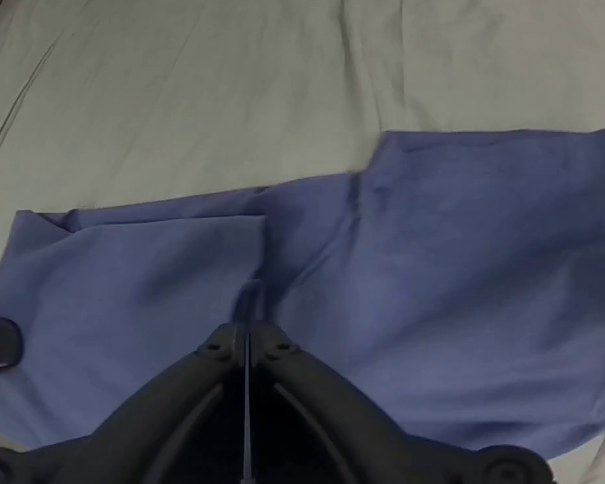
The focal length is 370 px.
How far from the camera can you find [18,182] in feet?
0.996

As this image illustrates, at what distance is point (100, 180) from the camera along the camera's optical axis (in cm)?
27.7

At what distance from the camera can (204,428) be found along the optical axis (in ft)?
0.230

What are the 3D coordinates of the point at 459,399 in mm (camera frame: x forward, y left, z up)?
(165, -77, -78)

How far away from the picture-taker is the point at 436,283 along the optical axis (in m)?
0.190

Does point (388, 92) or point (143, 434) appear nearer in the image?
point (143, 434)

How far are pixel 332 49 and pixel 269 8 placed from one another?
10.1 centimetres

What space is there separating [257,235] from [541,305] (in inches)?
6.28

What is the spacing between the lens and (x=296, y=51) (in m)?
0.283

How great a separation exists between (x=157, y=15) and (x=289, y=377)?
17.56 inches

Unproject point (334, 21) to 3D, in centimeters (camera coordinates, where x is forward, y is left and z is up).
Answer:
(28.7, -3.4, 19.2)

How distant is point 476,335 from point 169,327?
0.531ft

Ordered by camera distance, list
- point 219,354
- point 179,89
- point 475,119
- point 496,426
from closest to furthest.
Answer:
point 219,354, point 496,426, point 475,119, point 179,89

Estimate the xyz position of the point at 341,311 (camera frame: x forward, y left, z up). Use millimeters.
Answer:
(194, -21, -37)

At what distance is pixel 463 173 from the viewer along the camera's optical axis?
21.0 centimetres

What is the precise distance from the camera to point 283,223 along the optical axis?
0.720ft

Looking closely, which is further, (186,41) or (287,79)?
(186,41)

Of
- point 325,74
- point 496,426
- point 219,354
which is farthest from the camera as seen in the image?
point 325,74

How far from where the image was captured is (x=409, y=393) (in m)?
0.170

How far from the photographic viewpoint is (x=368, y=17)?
28.1 cm

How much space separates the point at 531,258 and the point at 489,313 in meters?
0.039

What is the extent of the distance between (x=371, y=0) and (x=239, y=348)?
1.065 feet

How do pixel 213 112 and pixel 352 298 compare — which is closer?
pixel 352 298
